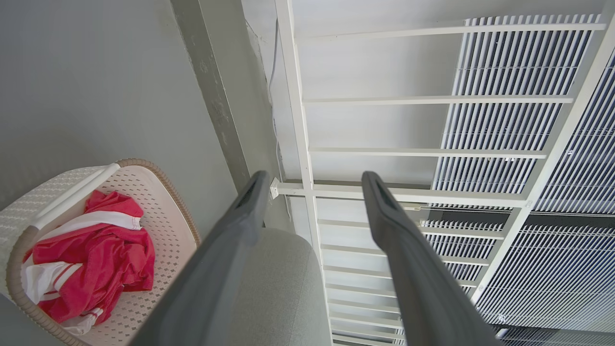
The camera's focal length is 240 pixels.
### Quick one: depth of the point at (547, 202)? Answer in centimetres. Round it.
Approximately 92 cm

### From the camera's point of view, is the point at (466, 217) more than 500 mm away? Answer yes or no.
Yes

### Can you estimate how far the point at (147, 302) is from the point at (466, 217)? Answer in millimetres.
Approximately 1148 mm

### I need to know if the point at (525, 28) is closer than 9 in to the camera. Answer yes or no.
No

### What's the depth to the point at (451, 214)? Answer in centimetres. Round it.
Approximately 101 cm

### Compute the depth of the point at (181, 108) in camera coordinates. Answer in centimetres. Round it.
Approximately 61 cm

